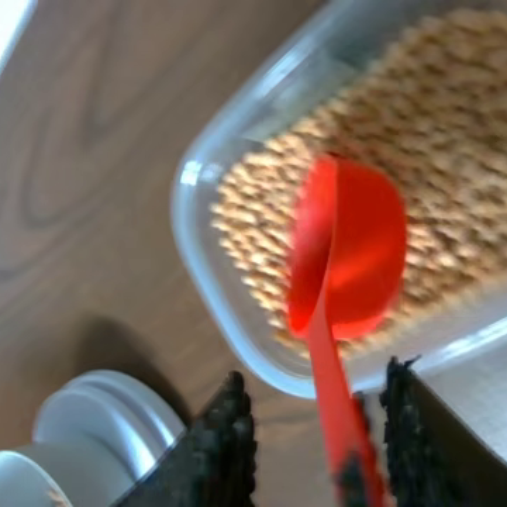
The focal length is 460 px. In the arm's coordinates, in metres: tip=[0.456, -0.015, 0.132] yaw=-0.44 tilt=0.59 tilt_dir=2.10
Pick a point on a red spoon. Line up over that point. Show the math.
Red spoon: pixel (351, 240)
Where the gripper would land: (413, 327)
Error right in the image ≈ -0.014 m
Error up in the image ≈ 0.033 m
Image right, in the arm's axes = (cos(yaw), sin(yaw)) = (cos(-0.44), sin(-0.44)) = (0.905, -0.426)
Image up, in the arm's axes = (-sin(yaw), cos(yaw)) = (0.426, 0.905)
Move = error right × image right + error up × image up = -0.014 × (0.905, -0.426) + 0.033 × (0.426, 0.905) = (0.001, 0.036) m
Target = tip + move = (0.456, -0.015) + (0.001, 0.036) = (0.457, 0.021) m
Distance to move = √(0.001² + 0.036²) = 0.036 m
Lined up before moving (within 0.02 m)? 0.036 ≥ 0.02, so no
